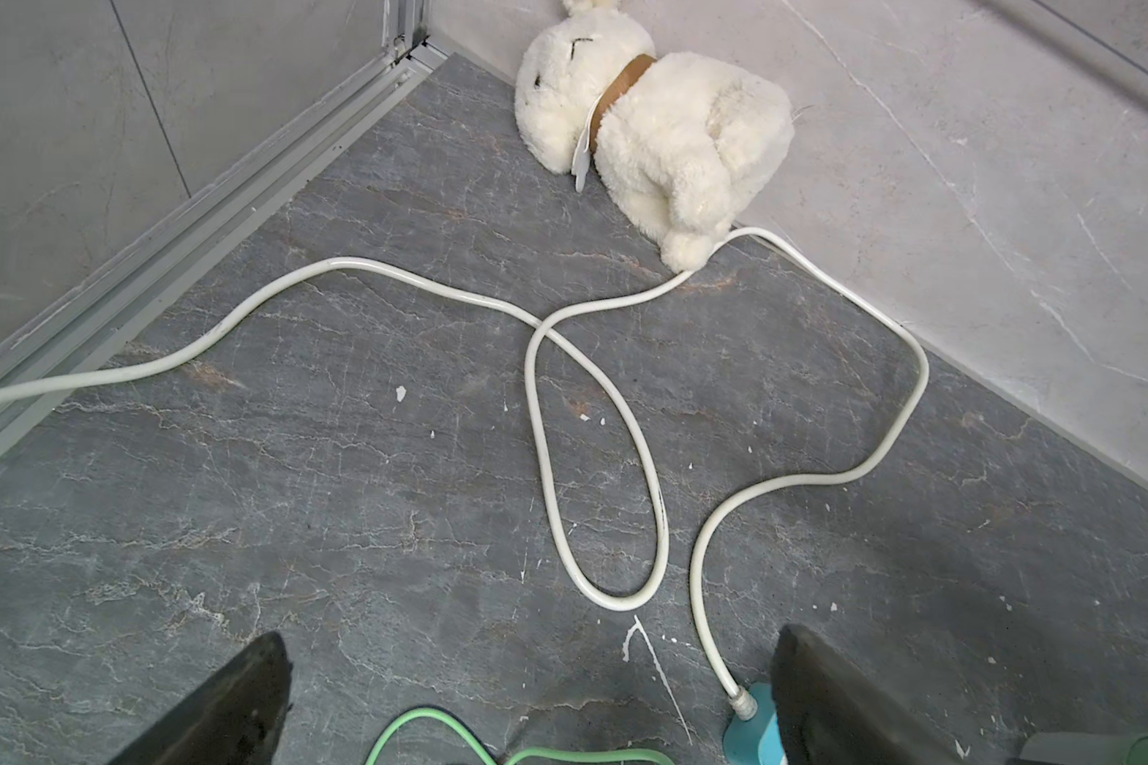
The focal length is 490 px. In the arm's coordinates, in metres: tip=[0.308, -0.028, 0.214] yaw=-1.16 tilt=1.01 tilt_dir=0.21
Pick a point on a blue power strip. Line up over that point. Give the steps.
Blue power strip: at (755, 754)
Going straight down, the gripper lands at: (421, 673)
Offset right in the picture ≈ 0.180 m
Offset up in the picture ≈ -0.036 m
Picture right, in the arm's axes = (cos(yaw), sin(yaw)) = (cos(-1.16), sin(-1.16)) = (0.399, -0.917)
Picture up, in the arm's axes = (-sin(yaw), cos(yaw)) = (0.917, 0.399)
Move = offset right × picture right + offset up × picture up = 0.180 × (0.399, -0.917) + (-0.036) × (0.917, 0.399) = (0.039, -0.179) m
Goal = tip + move = (0.308, -0.028) + (0.039, -0.179) = (0.347, -0.207) m
Distance to move = √(0.039² + (-0.179)²) = 0.183 m
Lined up before moving (within 0.02 m)? 0.183 ≥ 0.02, so no
